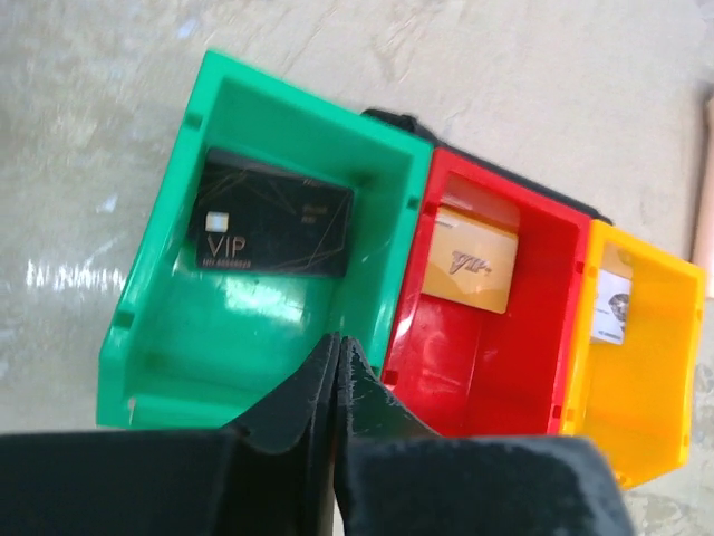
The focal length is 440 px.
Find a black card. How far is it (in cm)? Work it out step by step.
Location: (263, 218)
Endpoints: (266, 272), (275, 167)
Apparent size = √((275 - 266)² + (272 - 167)²) = 105 px
Actual size ≈ 6.0 cm
Distance = focal length · actual size / apparent size = 440 · 6.0 / 105 = 25.1 cm
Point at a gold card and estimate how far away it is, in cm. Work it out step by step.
Location: (472, 254)
Endpoints: (461, 303), (481, 222)
Apparent size = √((481 - 461)² + (303 - 222)²) = 83 px
Actual size ≈ 5.8 cm
Distance = focal length · actual size / apparent size = 440 · 5.8 / 83 = 30.7 cm
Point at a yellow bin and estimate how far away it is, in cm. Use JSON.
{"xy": [628, 396], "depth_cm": 33.3}
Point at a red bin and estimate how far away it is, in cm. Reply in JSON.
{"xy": [476, 371], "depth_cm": 32.0}
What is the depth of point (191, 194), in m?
0.205
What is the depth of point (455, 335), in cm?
31.9
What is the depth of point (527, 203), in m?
0.256
